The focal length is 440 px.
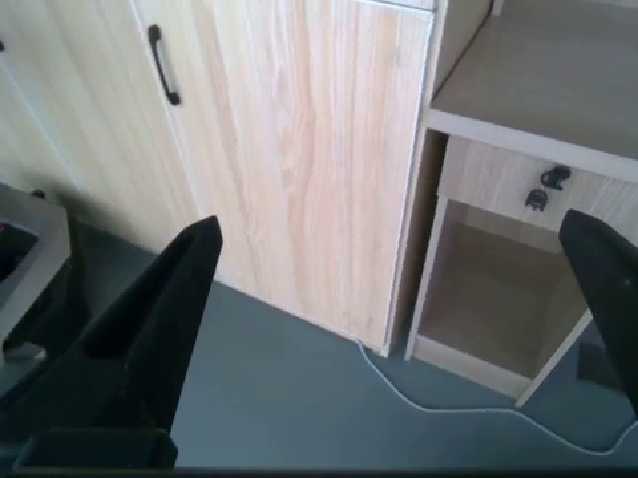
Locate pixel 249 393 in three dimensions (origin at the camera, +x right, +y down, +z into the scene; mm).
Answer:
(-153, 347, 972)

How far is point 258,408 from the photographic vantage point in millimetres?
952

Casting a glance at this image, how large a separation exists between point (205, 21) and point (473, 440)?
89.8 cm

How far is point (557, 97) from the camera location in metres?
0.522

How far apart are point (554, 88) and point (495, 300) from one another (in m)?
0.545

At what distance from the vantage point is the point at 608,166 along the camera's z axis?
17.94 inches

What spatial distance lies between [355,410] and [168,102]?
707 mm

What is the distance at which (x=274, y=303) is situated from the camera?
100.5cm

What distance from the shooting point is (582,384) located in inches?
36.58

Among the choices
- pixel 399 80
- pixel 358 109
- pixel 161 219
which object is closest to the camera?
pixel 399 80

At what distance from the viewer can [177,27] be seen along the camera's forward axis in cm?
60.4

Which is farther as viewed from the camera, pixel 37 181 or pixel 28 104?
pixel 37 181

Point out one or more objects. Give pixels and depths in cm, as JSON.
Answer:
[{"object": "grey floor", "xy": [320, 385], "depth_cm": 97.3}, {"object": "pale wooden cabinet door", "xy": [309, 146], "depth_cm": 63.6}]

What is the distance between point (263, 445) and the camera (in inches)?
35.60

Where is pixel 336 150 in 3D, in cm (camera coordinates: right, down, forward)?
(2.7, -12.3, 61.7)

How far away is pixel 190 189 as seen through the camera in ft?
2.781

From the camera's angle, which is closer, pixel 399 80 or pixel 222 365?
pixel 399 80

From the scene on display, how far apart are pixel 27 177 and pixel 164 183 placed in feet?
1.749
